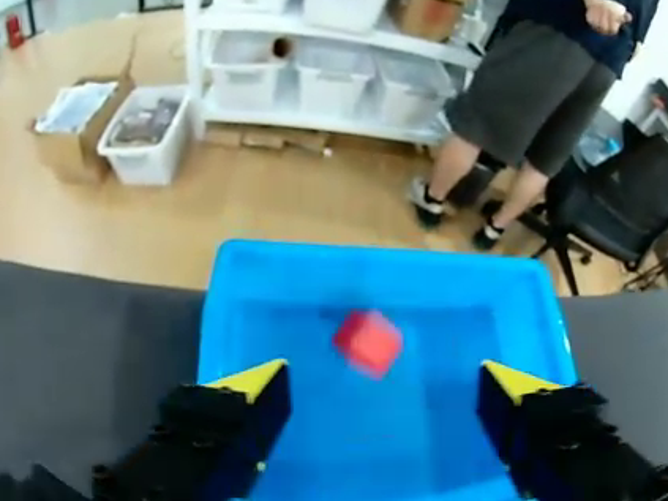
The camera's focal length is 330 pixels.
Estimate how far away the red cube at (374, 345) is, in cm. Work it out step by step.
Real span ≈ 4.2 cm
Edge pixels: (342, 324), (395, 359)
Apparent span = sqrt((395 - 342)^2 + (359 - 324)^2) = 64 px
Depth = focal length * real span / apparent span = 330 * 4.2 / 64 = 21.7 cm
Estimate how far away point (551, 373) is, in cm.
19.9
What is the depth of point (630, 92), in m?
1.557
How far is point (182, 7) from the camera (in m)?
1.908
